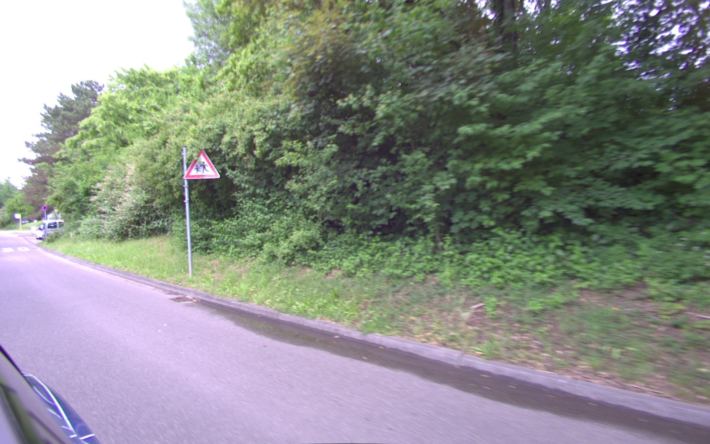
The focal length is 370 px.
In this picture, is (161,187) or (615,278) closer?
(615,278)

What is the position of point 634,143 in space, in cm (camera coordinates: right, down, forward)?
(385, -101, 500)

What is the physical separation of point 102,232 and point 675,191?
73.3 ft

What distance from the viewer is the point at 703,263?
398 cm

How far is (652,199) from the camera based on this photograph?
14.9 feet

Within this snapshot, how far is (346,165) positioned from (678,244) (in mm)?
4819

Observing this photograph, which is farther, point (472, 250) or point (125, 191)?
point (125, 191)

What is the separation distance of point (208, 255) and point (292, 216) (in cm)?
396

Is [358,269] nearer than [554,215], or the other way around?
[554,215]

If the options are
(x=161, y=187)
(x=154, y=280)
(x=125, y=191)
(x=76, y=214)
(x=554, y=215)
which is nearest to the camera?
(x=554, y=215)

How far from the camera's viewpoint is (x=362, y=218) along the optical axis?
6.92 meters

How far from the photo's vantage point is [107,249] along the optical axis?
15757 millimetres

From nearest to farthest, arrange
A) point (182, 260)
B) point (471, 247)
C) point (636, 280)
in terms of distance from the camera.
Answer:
point (636, 280) < point (471, 247) < point (182, 260)

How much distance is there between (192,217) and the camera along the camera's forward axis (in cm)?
1183

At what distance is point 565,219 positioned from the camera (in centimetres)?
606

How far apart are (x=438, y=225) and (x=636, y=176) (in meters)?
2.84

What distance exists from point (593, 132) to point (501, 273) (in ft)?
7.05

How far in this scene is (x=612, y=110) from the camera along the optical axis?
523 centimetres

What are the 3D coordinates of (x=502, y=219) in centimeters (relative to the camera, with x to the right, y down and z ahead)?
(225, -2, 542)

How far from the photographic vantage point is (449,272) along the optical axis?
5.71m

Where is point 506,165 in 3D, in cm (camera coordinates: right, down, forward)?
(214, -73, 503)

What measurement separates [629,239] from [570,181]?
1.03m

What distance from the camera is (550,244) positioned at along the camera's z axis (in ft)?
17.1
